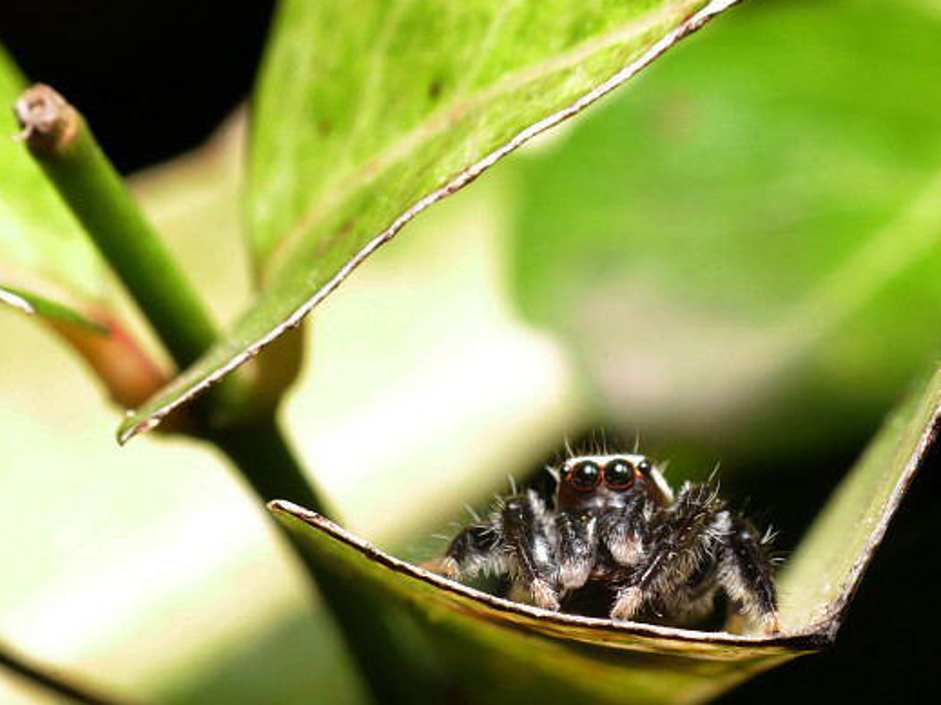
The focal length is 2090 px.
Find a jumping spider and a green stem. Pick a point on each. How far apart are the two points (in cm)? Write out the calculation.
Jumping spider: at (617, 546), depth ≈ 7.1 cm
Green stem: at (232, 412), depth ≈ 6.7 cm
Offset across the image ≈ 1.3 cm
Depth offset = 7.1 - 6.7 = 0.4 cm
Distance = sqrt(offset across the image^2 + depth offset^2) = sqrt(1.3^2 + 0.4^2) = 1.4 cm
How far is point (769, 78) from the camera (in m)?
0.101
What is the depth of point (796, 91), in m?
0.101
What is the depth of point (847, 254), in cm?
9.5
